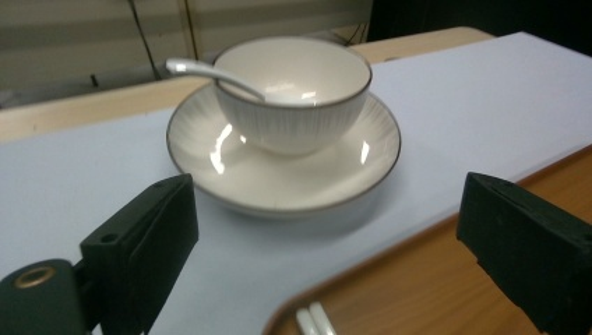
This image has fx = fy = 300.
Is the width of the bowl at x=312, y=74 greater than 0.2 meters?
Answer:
no
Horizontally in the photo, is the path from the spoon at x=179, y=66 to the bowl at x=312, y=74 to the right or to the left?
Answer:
right
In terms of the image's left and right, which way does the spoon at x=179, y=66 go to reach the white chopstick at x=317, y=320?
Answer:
right
